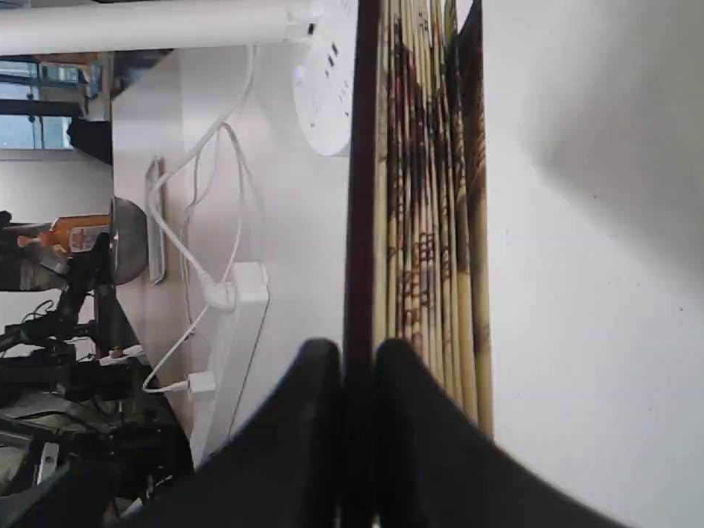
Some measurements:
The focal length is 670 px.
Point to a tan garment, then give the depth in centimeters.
not in frame
I'm trying to tell which is farther from the camera, the spot at (x=549, y=274) or the white power strip located at (x=235, y=344).
white power strip located at (x=235, y=344)
How far do you reckon the spot at (x=693, y=147) is from the spot at (x=133, y=259), in centimeters? No need to be exact. Leave out the unit.
146
How far away does the spot at (x=100, y=399) sit from the point where this was shot, in centimeters? No need to be exact. Leave out the unit.
182
